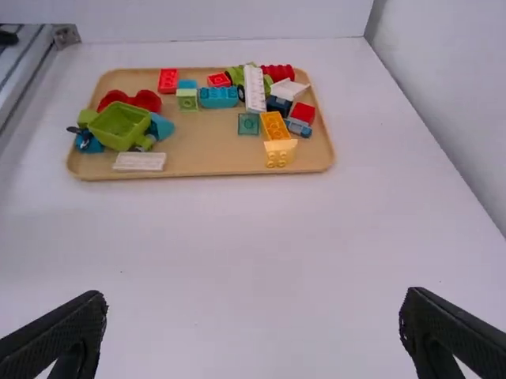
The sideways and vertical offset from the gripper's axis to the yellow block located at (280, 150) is 3.4 cm to the right and 6.0 cm down.
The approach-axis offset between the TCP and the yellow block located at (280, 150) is 33.8 cm.
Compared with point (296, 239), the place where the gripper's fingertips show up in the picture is lower.
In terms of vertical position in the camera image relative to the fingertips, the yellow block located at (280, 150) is further up.
